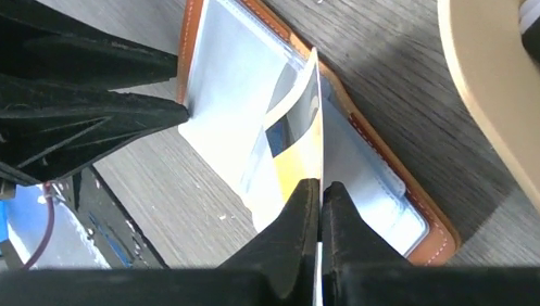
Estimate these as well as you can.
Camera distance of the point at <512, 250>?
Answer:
0.142 m
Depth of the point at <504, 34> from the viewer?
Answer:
0.098 m
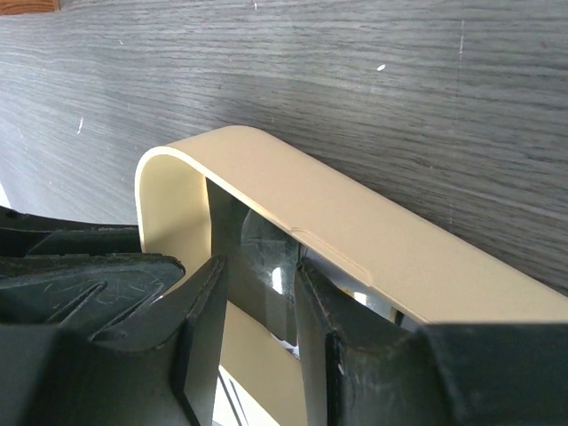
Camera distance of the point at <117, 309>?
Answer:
0.180 m
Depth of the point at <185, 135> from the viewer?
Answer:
0.197 m
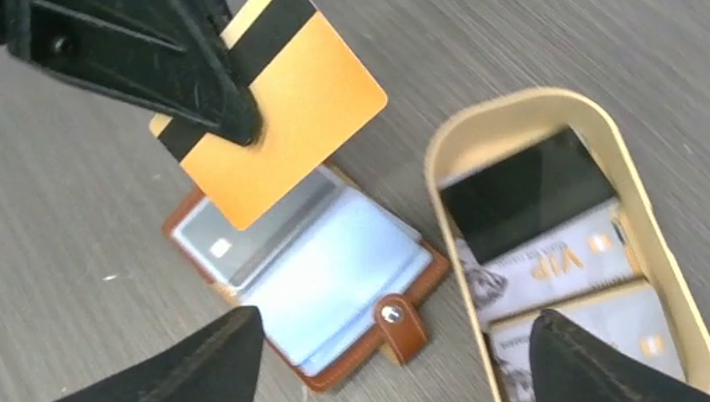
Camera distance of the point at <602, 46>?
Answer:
0.373 m
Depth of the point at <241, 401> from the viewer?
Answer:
0.132 m
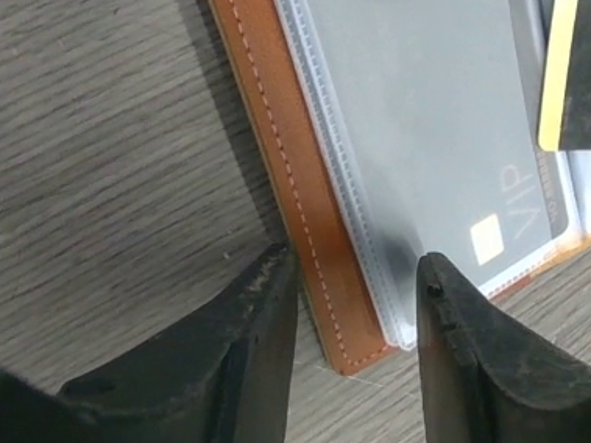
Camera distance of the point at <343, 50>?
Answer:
0.135 m
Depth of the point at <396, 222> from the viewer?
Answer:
0.150 m
